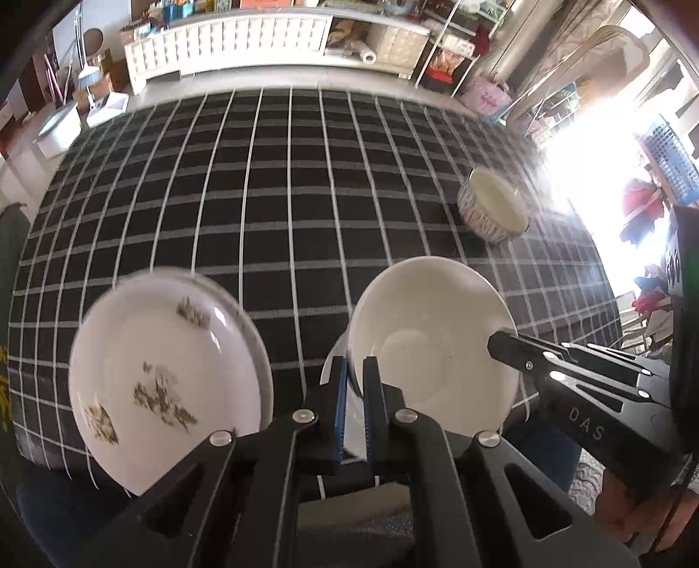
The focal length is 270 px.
the depth at the point at (390, 225)?
1) 304 mm 2) 76 mm 3) 152 mm 4) 606 mm
Answer: 1) 304 mm
the depth at the point at (340, 122)?
1) 355 mm 2) 220 mm 3) 136 mm
Answer: 1) 355 mm
the depth at the point at (484, 230)?
1) 1852 mm 2) 294 mm 3) 1003 mm 4) 543 mm
Answer: 2) 294 mm
the depth at the point at (392, 331)?
1) 166 mm 2) 234 mm
Answer: 1) 166 mm
the depth at the point at (242, 318)?
1) 188 mm 2) 281 mm
Answer: 1) 188 mm
